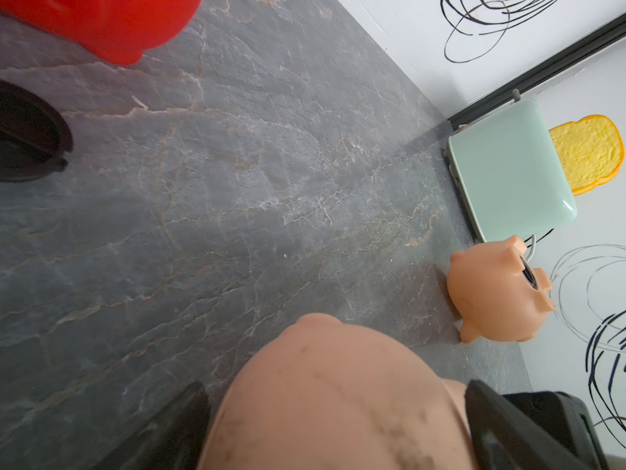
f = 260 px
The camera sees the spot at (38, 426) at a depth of 9.0 centimeters.
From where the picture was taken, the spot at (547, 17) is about 47.3 centimeters away.
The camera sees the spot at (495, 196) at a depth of 46.2 centimeters.
